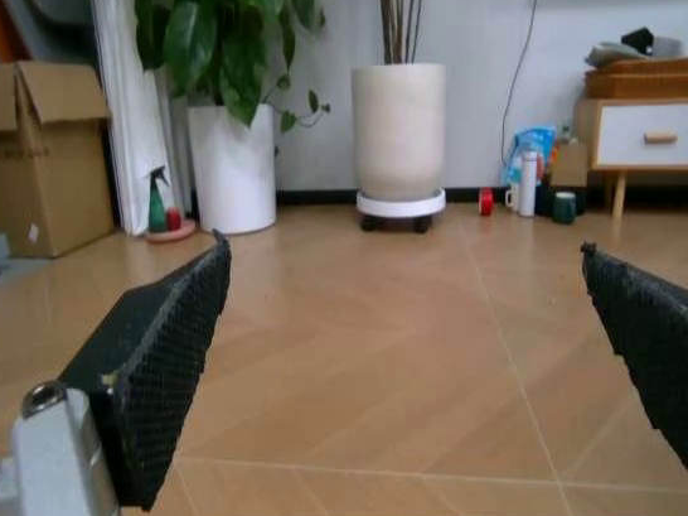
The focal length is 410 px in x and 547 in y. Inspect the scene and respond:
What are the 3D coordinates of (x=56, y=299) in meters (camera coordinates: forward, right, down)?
(1.305, -0.900, 0.098)

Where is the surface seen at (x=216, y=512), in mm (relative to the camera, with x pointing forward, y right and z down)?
(603, -185, 279)

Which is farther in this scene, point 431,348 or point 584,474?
point 431,348

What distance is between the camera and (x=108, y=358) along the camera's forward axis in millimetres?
81

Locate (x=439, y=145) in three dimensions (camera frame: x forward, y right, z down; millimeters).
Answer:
(1674, 401, -351)

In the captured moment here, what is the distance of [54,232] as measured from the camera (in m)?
1.649

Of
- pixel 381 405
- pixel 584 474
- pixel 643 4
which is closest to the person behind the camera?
pixel 584 474

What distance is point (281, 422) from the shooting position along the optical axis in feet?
2.484

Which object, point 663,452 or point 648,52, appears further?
point 648,52

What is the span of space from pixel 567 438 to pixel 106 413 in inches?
30.10

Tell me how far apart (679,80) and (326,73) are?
5.235 feet

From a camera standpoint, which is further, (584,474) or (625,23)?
(625,23)

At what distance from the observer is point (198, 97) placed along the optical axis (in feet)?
6.005

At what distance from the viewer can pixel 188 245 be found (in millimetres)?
1721

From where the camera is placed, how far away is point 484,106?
2.035 meters

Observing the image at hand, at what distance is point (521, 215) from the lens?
185.1cm

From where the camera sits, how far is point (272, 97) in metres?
2.212

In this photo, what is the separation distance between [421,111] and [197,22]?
0.892 meters

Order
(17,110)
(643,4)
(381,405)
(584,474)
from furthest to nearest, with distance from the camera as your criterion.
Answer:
1. (643,4)
2. (17,110)
3. (381,405)
4. (584,474)

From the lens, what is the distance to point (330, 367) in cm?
90.2

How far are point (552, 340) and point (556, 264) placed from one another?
47.7cm

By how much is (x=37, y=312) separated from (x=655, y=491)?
1529 mm

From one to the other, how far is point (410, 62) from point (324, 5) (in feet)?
1.623
